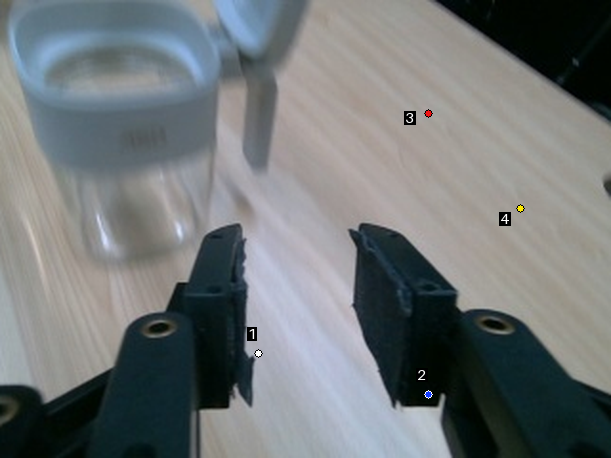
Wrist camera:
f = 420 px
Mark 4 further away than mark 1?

yes

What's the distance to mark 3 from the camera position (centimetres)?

about 37.2 cm

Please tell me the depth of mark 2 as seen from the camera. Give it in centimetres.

about 7.7 cm

